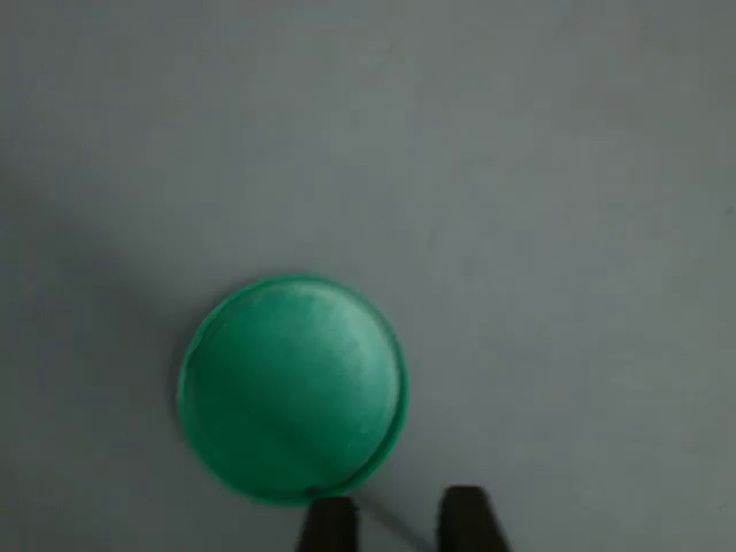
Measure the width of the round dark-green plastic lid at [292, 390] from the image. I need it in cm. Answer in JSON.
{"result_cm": 8.7}
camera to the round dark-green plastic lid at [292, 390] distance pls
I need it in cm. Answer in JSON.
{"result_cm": 27.0}
